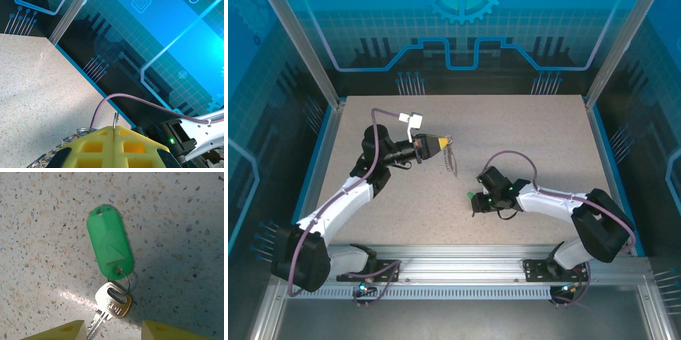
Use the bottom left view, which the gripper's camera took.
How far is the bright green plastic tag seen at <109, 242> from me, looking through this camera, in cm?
about 11.4 centimetres
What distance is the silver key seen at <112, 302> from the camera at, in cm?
about 11.8 centimetres
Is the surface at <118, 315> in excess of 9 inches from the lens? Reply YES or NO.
NO
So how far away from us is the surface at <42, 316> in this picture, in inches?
about 5.5 inches
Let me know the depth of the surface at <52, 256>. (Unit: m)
about 0.133 metres
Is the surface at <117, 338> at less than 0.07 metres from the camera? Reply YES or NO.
NO
